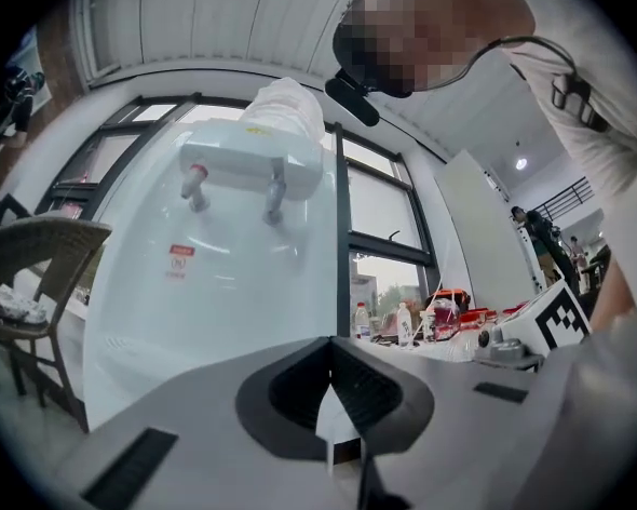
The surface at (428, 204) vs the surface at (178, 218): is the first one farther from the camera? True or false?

True

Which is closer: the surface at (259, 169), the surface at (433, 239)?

The surface at (259, 169) is closer to the camera.

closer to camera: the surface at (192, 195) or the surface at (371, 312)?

The surface at (192, 195), it seems.

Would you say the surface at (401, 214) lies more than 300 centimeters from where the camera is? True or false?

False

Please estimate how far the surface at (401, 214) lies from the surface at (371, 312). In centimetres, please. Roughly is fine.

Close to 96 centimeters.

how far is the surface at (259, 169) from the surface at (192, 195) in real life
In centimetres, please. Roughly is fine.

My estimate is 11 centimeters.

